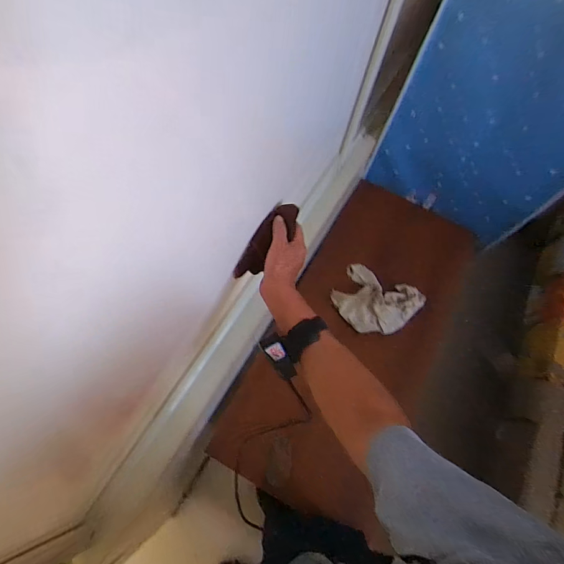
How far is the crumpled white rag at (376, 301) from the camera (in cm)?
94.8
